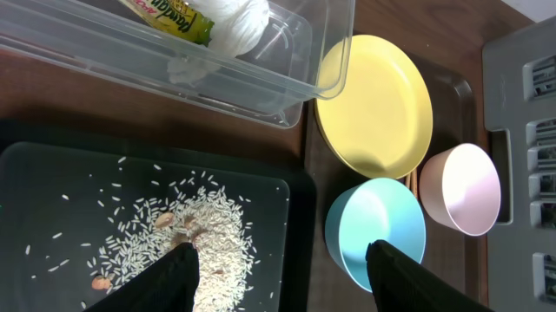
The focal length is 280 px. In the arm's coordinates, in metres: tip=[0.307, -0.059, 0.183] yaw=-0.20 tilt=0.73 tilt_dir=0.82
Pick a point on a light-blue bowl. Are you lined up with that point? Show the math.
Light-blue bowl: pixel (375, 212)
Where the gripper would land if it went straight down: (193, 218)
Offset right in the picture ≈ 0.207 m
Offset up in the picture ≈ 0.005 m
Picture right, in the arm's axes = (cos(yaw), sin(yaw)) = (cos(-0.20), sin(-0.20)) = (0.980, -0.199)
Picture up, in the arm's axes = (-sin(yaw), cos(yaw)) = (0.199, 0.980)
Move = offset right × picture right + offset up × picture up = 0.207 × (0.980, -0.199) + 0.005 × (0.199, 0.980) = (0.204, -0.036) m
New position = tip + move = (0.307, -0.059) + (0.204, -0.036) = (0.511, -0.095) m
Length of the move = √(0.204² + (-0.036)²) = 0.207 m
Lined up (within 0.02 m)? 0.207 ≥ 0.02, so no
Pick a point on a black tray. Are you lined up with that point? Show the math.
Black tray: pixel (45, 172)
Where the gripper would land if it went straight down: (193, 218)
Offset right in the picture ≈ -0.116 m
Offset up in the picture ≈ 0.037 m
Picture right, in the arm's axes = (cos(yaw), sin(yaw)) = (cos(-0.20), sin(-0.20)) = (0.980, -0.199)
Picture up, in the arm's axes = (-sin(yaw), cos(yaw)) = (0.199, 0.980)
Move = offset right × picture right + offset up × picture up = -0.116 × (0.980, -0.199) + 0.037 × (0.199, 0.980) = (-0.106, 0.059) m
New position = tip + move = (0.307, -0.059) + (-0.106, 0.059) = (0.201, 0.000) m
Length of the move = √((-0.106)² + 0.059²) = 0.121 m
Lined up (within 0.02 m)? 0.121 ≥ 0.02, so no
